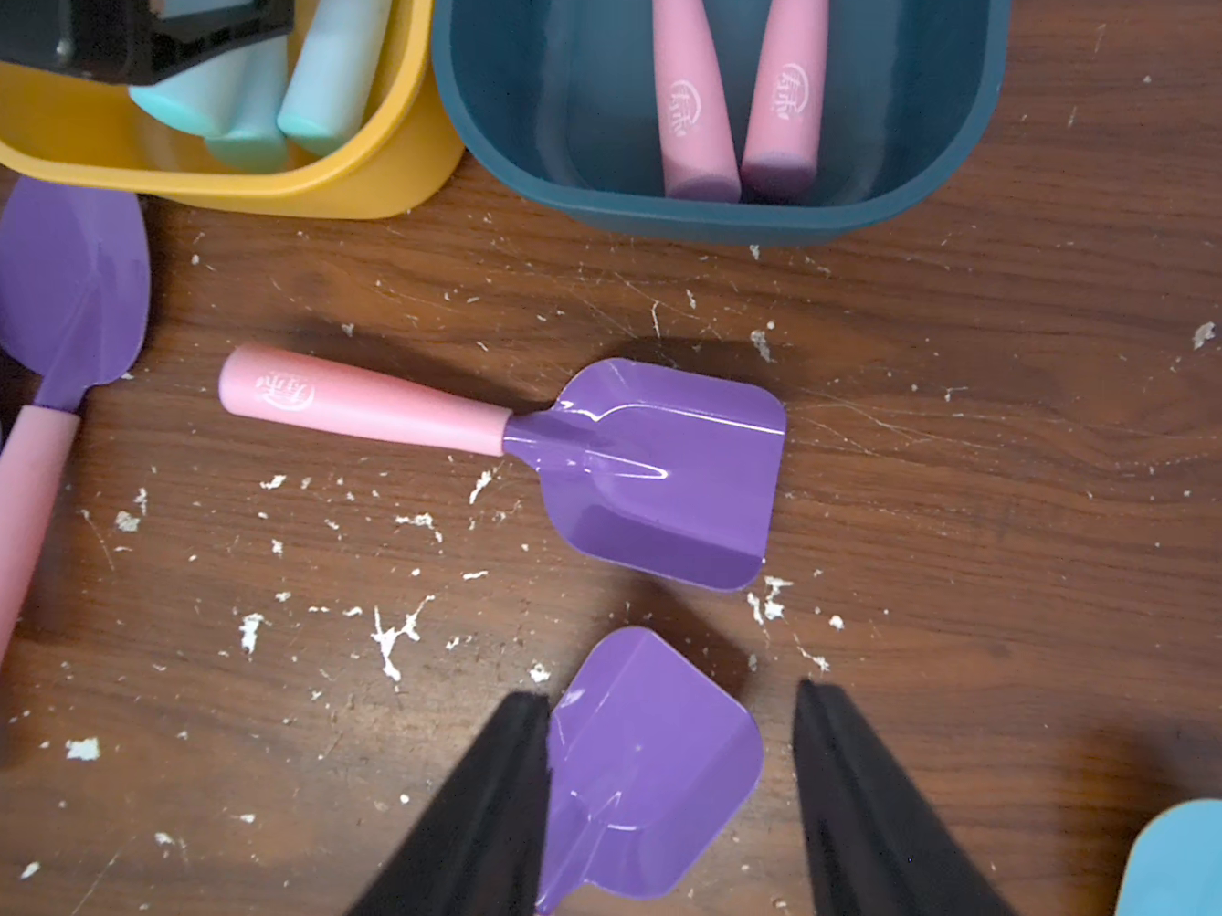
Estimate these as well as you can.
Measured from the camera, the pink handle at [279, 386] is 0.23 m away.
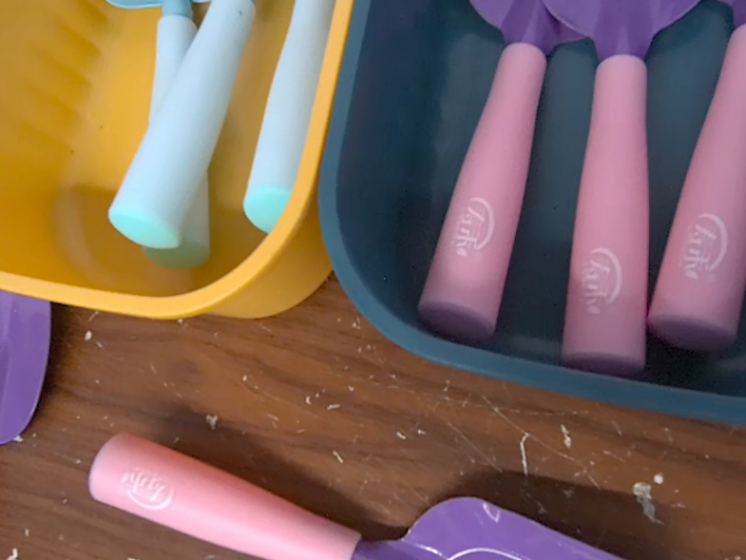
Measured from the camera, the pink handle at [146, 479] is 0.23 m away.
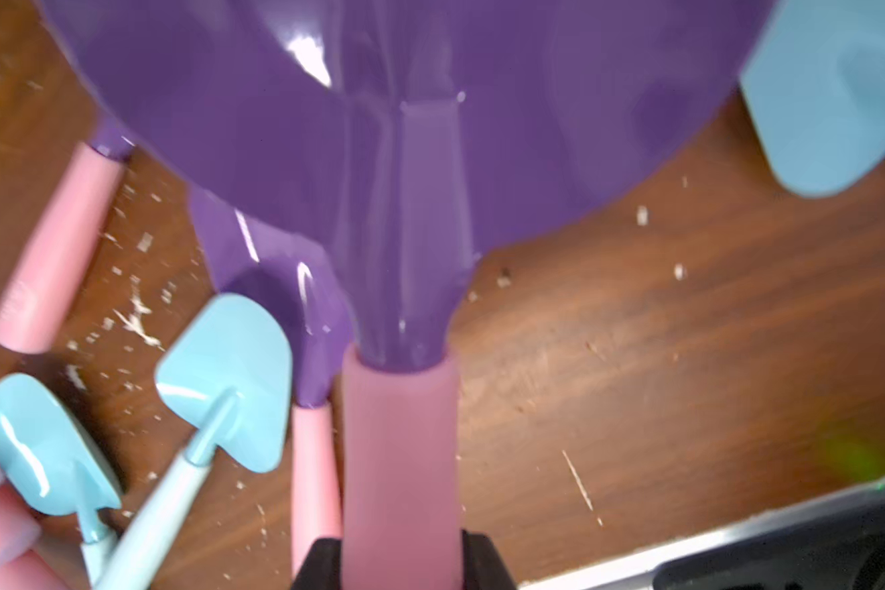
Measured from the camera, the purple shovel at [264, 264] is 0.21 m away.
